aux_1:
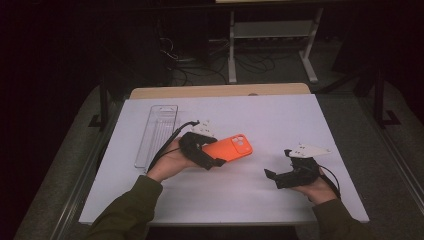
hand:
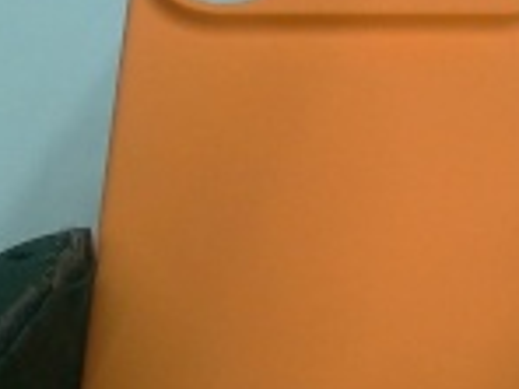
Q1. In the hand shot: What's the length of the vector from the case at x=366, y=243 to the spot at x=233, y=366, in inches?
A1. Approximately 0.8 inches.

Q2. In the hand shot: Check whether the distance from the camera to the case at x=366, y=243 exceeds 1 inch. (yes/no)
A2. Yes.

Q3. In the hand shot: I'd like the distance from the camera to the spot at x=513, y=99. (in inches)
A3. Approximately 3.9 inches.

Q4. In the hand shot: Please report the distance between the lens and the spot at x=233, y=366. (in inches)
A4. Approximately 3.2 inches.

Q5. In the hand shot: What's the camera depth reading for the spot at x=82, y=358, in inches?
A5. Approximately 3.3 inches.

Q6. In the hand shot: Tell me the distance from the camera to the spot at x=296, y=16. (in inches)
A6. Approximately 4.1 inches.

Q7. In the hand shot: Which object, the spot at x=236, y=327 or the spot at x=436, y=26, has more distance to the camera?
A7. The spot at x=436, y=26.

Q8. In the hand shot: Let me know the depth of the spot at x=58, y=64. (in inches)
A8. Approximately 9.5 inches.

